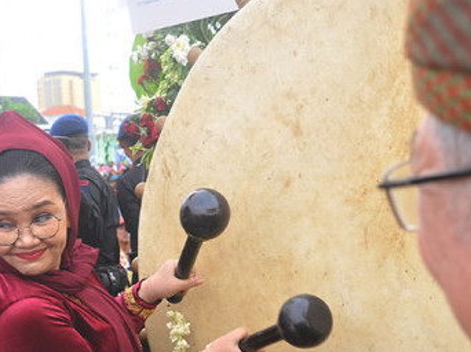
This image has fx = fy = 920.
How far would I have to move to get from the drum mallet @ (199, 228) to the spot at pixel (424, 25) in a straight line? Answer: 0.80 m
Tell me the distance from the camera to the drum mallet @ (199, 228). Answer: 1.90 m
The spot at pixel (238, 40) is how far from the camera? Answer: 1.98 m
